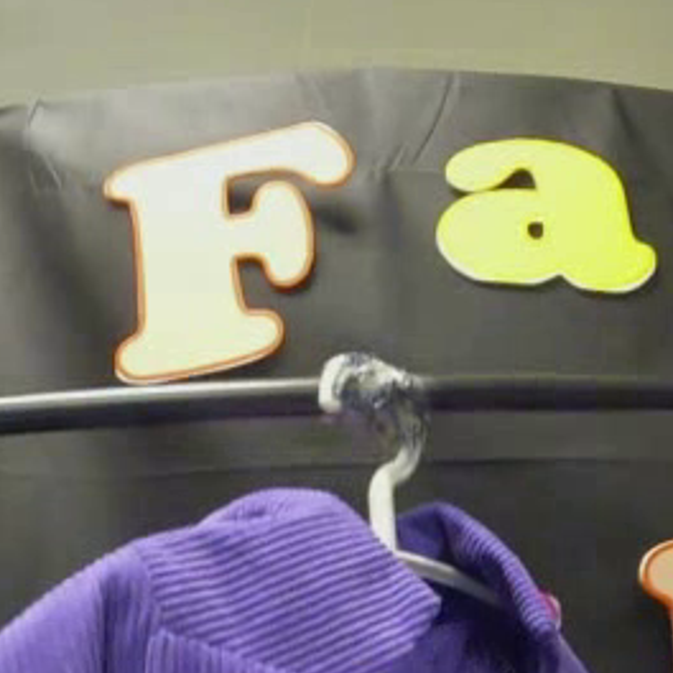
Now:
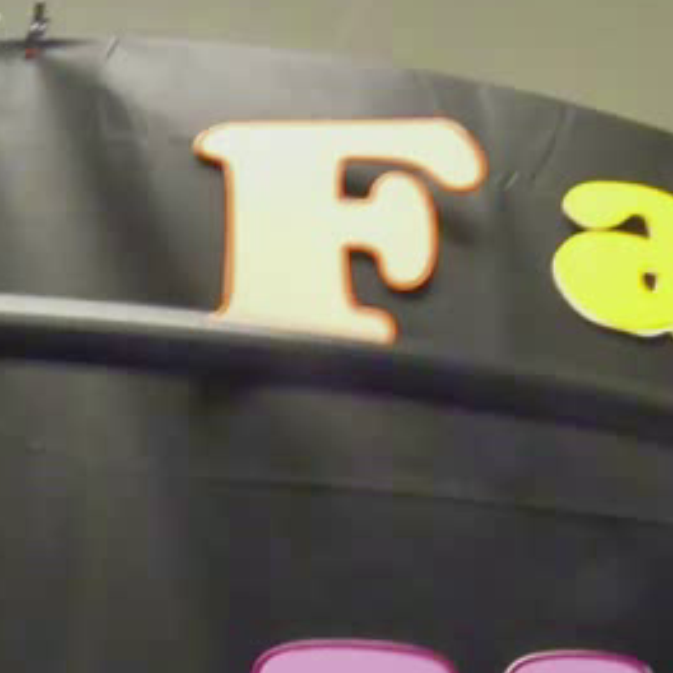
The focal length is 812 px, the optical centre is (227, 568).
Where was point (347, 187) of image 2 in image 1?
[233, 203]
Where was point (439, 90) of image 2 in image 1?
[326, 88]
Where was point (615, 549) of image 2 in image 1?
[509, 490]
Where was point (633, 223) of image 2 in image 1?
[517, 177]
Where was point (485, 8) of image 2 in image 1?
out of view
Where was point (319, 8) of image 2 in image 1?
[274, 9]
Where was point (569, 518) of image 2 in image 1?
[461, 468]
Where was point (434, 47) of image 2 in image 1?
[394, 24]
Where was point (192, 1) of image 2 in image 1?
[153, 25]
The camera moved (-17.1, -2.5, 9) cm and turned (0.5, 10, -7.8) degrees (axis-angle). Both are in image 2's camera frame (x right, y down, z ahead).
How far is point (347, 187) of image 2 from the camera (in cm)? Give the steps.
Match in image 1: (233, 203)
Lens distortion: too large to triangulate
Depth by eye ~ 67.0 cm
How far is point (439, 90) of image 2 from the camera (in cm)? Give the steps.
Match in image 1: (326, 88)
Lens distortion: too large to triangulate
Depth by eye ~ 73.5 cm
